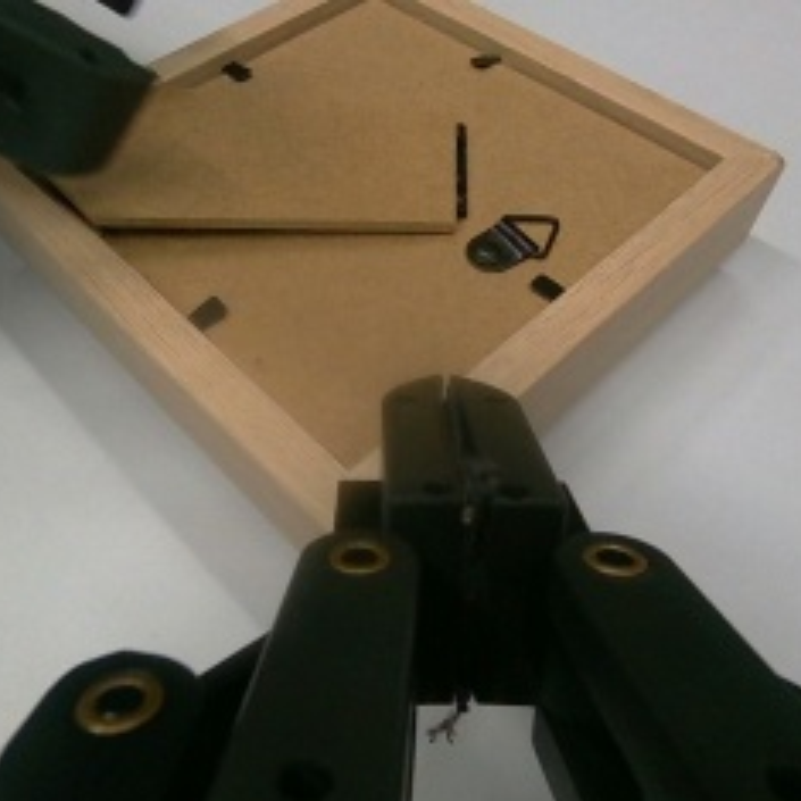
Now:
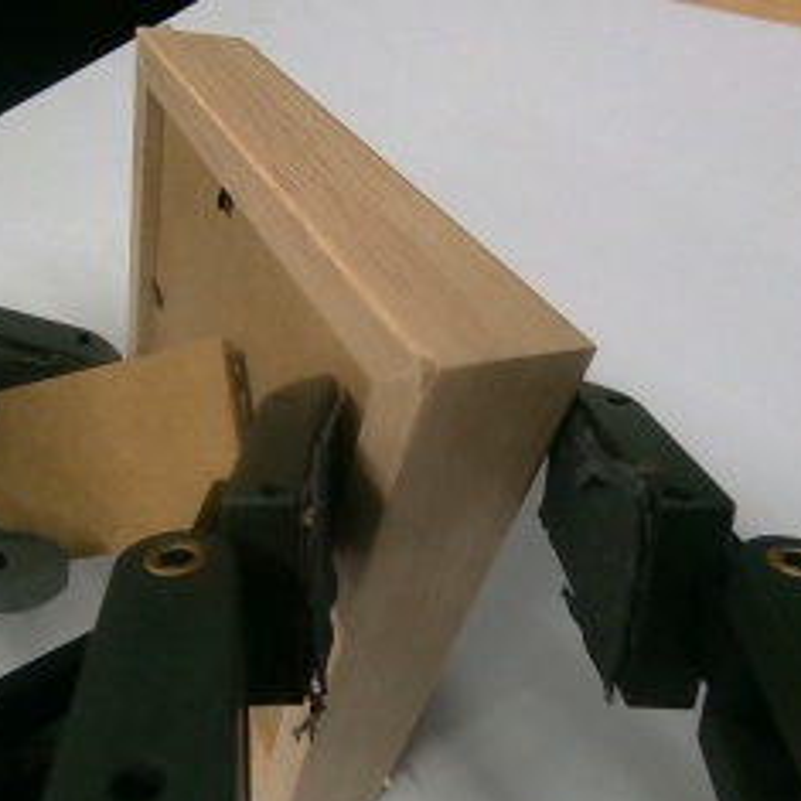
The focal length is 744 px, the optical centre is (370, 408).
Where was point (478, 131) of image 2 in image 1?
out of view
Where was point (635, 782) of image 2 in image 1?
hidden
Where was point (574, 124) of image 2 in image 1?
out of view
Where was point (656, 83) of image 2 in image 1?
out of view
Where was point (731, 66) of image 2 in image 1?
out of view
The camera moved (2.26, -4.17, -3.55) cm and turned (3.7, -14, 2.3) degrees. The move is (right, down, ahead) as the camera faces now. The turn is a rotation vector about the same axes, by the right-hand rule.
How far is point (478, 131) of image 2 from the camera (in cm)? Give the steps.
In image 1: out of view, so can't triangulate
Depth by eye ≈ 30.6 cm
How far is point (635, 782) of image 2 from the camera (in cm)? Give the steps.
In image 1: hidden, so can't triangulate
Depth by eye ≈ 15.0 cm
